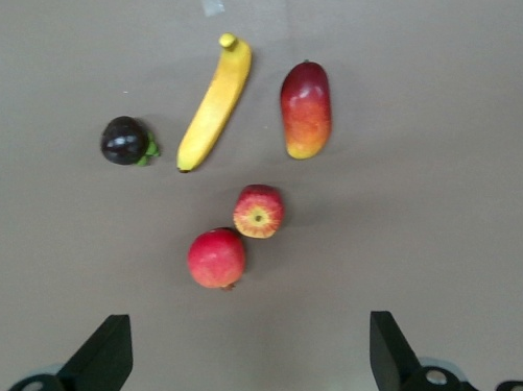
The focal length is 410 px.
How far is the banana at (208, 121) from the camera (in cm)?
52.1
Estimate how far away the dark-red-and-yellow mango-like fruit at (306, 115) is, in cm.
51.0
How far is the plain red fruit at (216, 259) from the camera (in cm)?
53.5
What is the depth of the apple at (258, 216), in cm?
53.6
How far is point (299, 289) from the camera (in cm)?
60.7
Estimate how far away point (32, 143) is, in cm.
55.8
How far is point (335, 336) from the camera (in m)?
0.625
